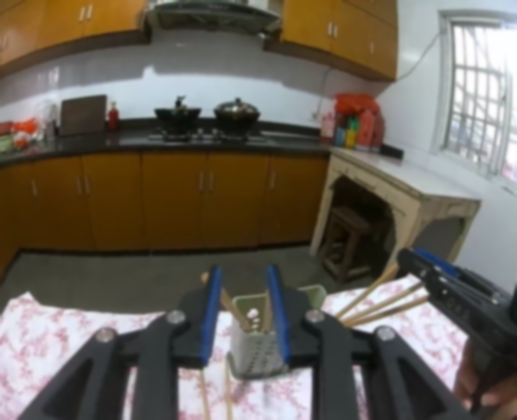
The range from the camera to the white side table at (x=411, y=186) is 0.8m.
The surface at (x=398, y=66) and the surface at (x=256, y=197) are 1.8m apart.
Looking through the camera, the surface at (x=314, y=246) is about 1.7m away.
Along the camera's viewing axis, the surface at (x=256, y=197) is 1.5m out.
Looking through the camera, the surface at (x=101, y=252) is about 1.4m away.
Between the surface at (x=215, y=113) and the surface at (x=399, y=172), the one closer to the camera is the surface at (x=399, y=172).
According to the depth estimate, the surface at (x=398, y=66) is 1.5m from the camera.
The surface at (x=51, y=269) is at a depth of 1.1m.
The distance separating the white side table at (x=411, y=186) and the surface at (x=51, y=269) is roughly 2.1m.
